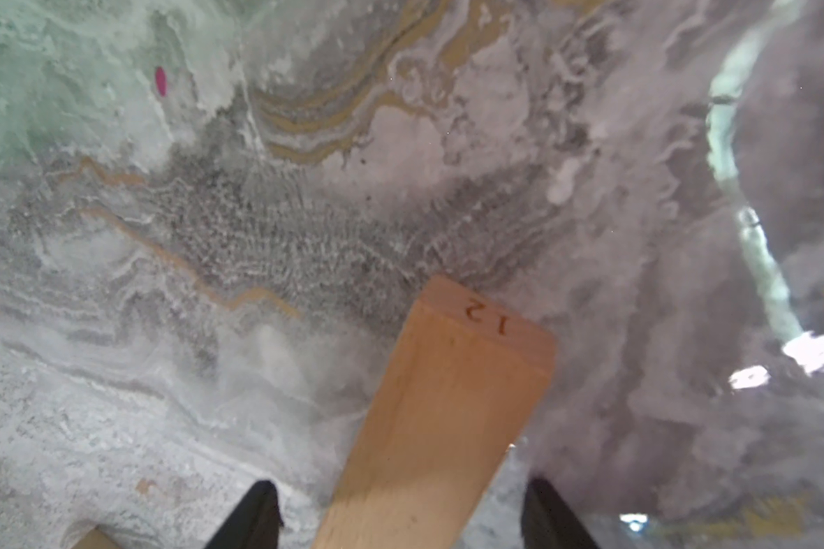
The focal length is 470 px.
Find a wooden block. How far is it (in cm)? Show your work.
Pixel: (471, 361)
Opposite edges: (358, 436), (480, 497)
Apparent size = sqrt((480 - 358)^2 + (497 - 436)^2) = 136 px
Physical size: about 2.4 cm
Distance from the camera = focal length * physical size / apparent size = 470 * 2.4 / 136 = 8.3 cm
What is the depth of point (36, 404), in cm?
14.3
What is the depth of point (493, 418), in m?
0.079
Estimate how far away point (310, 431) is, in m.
0.111
